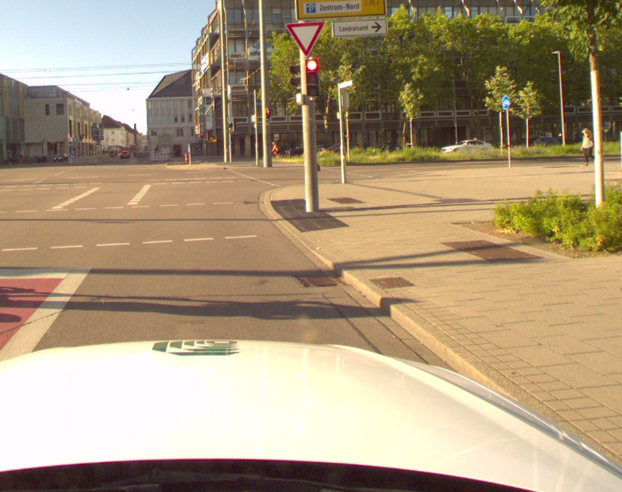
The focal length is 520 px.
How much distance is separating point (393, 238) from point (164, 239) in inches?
138

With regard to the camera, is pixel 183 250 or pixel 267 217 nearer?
pixel 183 250

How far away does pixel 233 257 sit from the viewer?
23.6 feet

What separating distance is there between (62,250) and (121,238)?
122cm

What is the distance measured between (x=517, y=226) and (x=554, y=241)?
1067 millimetres

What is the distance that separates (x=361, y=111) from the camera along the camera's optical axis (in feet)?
225

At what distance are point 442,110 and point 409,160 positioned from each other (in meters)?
44.1

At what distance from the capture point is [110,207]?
12.2 metres

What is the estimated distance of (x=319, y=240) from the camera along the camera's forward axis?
27.5 ft

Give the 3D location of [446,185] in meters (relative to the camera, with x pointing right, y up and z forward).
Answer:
(3.82, 1.84, 16.69)

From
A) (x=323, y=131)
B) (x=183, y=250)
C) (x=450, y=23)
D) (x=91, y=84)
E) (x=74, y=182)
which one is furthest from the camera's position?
(x=323, y=131)

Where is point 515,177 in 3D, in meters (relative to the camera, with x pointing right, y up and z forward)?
(6.50, 2.36, 19.16)

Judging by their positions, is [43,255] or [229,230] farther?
[229,230]

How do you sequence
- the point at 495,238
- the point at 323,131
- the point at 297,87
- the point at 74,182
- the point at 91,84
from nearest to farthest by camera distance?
1. the point at 495,238
2. the point at 74,182
3. the point at 91,84
4. the point at 297,87
5. the point at 323,131

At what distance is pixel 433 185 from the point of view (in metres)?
16.9

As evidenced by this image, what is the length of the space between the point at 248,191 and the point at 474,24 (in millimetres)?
54719

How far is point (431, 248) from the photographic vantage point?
754cm

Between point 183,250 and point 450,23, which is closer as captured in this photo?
point 183,250

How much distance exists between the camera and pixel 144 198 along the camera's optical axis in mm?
14315

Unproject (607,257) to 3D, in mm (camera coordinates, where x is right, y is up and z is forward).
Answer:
(3172, -41, 6849)

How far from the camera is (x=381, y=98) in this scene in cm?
6903

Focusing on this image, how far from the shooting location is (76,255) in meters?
6.84

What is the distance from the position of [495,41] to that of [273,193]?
5596cm
